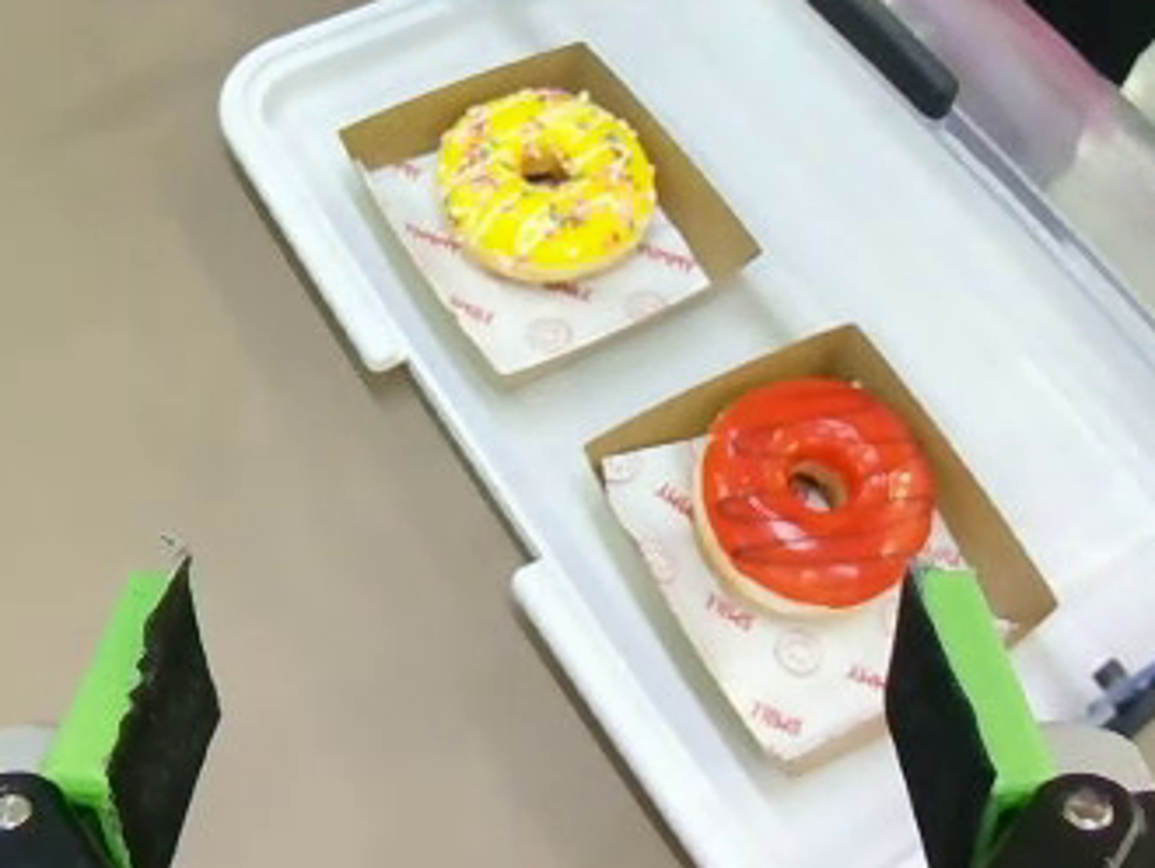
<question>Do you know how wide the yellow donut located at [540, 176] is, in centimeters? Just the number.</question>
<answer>9.1</answer>
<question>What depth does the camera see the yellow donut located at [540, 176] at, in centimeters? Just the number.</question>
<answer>54.9</answer>
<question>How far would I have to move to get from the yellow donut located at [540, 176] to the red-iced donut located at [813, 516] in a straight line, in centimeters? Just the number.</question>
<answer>19.3</answer>
